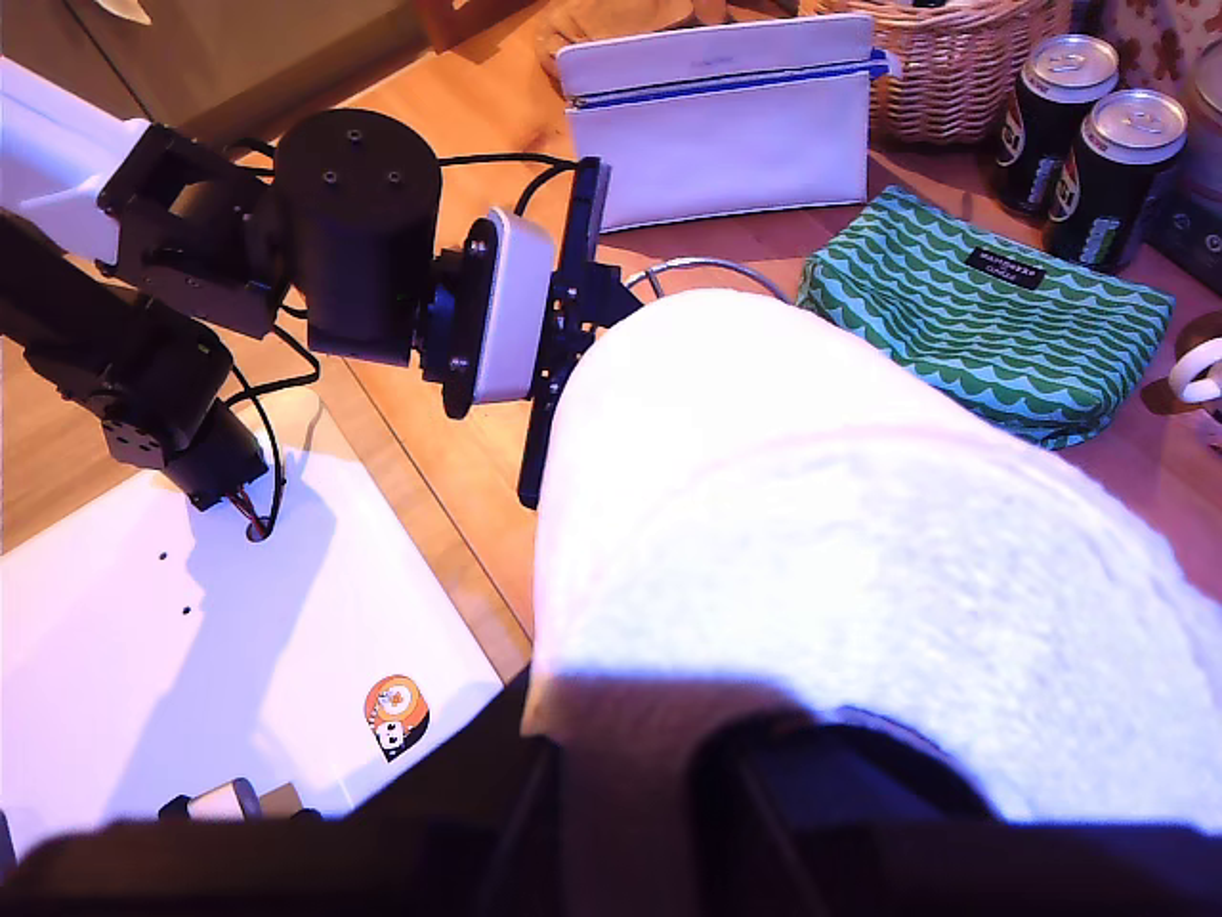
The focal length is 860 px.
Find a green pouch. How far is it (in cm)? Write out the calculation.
Pixel: (1033, 339)
Opposite edges: (814, 254), (1136, 383)
Size in pixels = √((1136 - 814)² + (383 - 254)²) = 347 px
Actual size ≈ 22.2 cm
Depth = focal length · actual size / size in pixels = 860 · 22.2 / 347 = 55.0 cm
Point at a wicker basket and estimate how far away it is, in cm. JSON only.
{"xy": [961, 48], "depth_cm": 61.7}
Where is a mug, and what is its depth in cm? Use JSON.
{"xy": [1194, 390], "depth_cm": 52.5}
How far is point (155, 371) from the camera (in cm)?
51.1
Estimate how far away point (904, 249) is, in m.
0.633
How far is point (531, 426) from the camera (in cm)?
43.0
